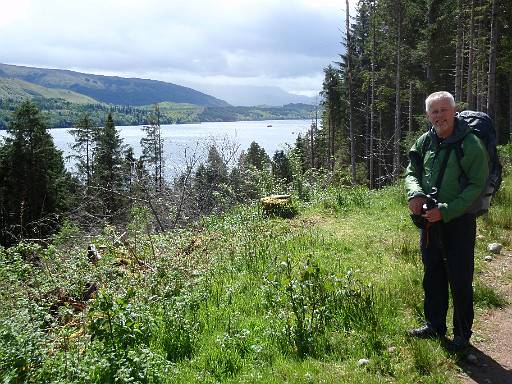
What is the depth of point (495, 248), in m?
7.301
